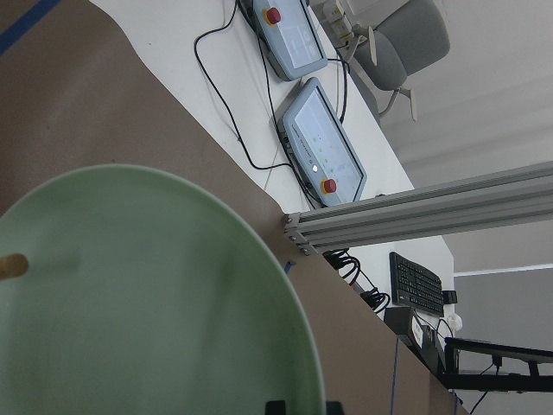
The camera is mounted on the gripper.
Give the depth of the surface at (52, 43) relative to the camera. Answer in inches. The surface at (52, 43) sits about 13.6 inches away.
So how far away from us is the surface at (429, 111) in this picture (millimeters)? Its depth is about 2525 millimeters.
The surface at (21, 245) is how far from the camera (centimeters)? The surface at (21, 245) sits about 19.2 centimeters away.
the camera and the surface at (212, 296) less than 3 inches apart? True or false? false
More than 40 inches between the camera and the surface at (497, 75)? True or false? true
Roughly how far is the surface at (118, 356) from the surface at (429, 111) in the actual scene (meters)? About 2.637 meters.
